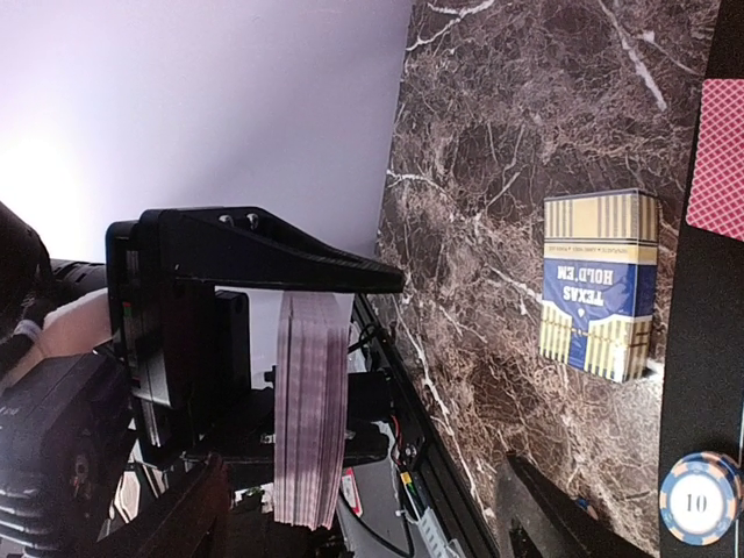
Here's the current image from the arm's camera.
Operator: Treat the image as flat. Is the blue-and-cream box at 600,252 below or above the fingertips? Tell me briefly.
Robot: The blue-and-cream box at 600,252 appears above the fingertips in the image.
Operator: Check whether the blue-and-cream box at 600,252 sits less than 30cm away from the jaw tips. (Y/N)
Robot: Y
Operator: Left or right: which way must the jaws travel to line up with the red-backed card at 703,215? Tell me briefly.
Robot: Confirmed: right.
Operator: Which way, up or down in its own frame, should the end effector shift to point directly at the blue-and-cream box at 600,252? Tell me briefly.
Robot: It's up in the gripper's frame.
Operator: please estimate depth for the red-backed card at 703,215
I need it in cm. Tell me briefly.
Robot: Looks like 11.6cm.
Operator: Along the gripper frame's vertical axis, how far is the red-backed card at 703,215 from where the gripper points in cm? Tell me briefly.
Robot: It's 6.0cm up.
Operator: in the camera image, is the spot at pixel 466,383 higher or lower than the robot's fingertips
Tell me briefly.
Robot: The spot at pixel 466,383 is higher in the camera image.
